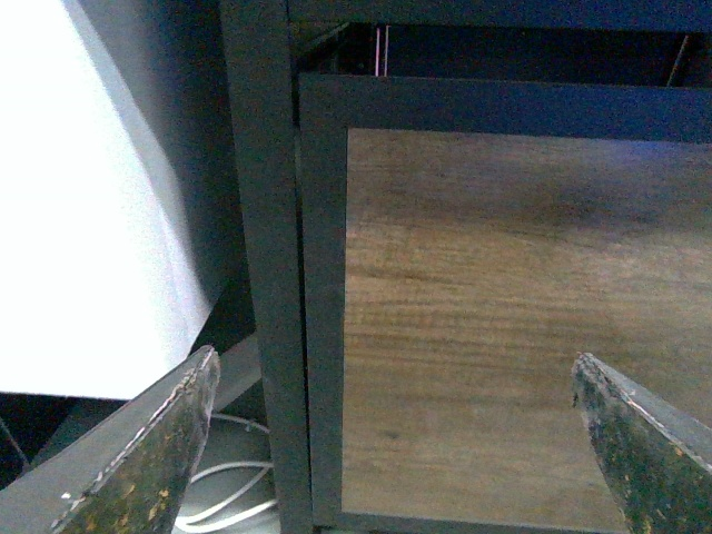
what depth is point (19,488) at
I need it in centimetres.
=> 6.0 cm or so.
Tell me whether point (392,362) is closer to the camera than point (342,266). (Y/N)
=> N.
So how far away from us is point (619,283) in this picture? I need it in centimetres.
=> 28.5 cm or so.
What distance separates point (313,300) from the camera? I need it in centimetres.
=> Somewhere near 29.9 cm.
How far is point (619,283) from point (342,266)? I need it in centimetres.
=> Straight line: 18.0 cm.
